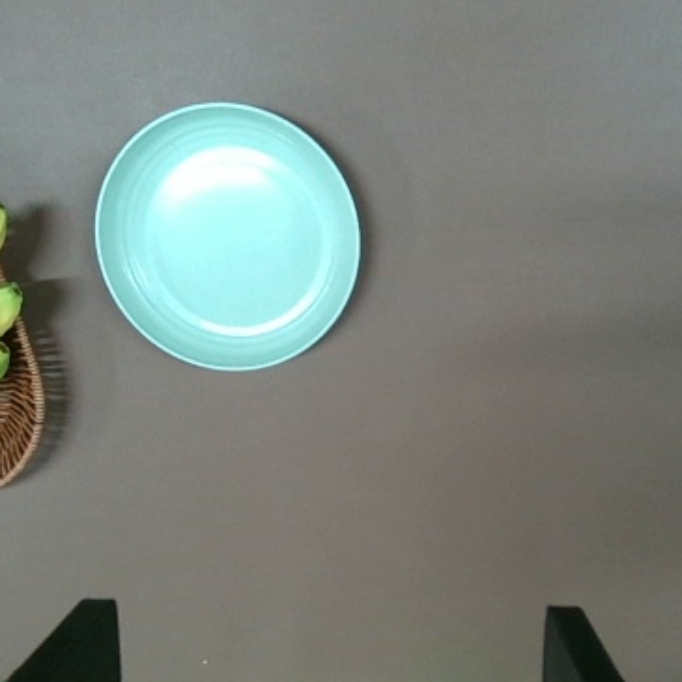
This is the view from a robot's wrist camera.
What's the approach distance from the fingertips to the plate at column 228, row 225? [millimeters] 406mm
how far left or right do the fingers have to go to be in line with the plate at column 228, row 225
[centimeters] 10.5cm to the left
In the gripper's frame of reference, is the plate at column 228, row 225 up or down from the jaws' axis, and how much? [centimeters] 14.2cm up
